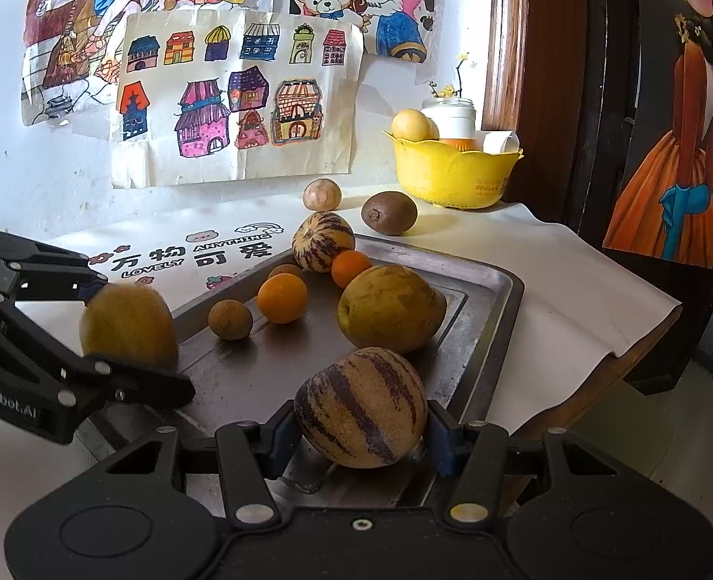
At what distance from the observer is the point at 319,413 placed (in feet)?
0.373

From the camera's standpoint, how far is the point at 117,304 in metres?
0.148

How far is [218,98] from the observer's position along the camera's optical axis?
16.87 inches

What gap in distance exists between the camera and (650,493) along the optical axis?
46 mm

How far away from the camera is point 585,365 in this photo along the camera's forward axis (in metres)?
0.205

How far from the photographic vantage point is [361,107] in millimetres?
541

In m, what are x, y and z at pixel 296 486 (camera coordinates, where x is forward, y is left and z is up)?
(0.134, 0.025, -0.080)

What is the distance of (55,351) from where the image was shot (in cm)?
10.0

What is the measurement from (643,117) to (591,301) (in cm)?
62.6

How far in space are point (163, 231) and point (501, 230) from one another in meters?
0.428

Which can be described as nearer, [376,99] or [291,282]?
[291,282]

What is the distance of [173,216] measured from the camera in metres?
0.451

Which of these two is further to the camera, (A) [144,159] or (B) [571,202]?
(B) [571,202]

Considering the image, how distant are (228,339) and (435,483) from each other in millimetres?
154

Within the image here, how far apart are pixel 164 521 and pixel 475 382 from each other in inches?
6.23

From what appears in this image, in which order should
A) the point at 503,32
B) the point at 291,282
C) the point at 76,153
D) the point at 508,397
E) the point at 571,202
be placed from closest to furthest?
the point at 508,397, the point at 291,282, the point at 76,153, the point at 503,32, the point at 571,202

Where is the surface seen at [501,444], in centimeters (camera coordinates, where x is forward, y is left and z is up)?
(7.9, -3.6, -3.7)

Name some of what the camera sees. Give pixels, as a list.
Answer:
- teddy bear [326,2]
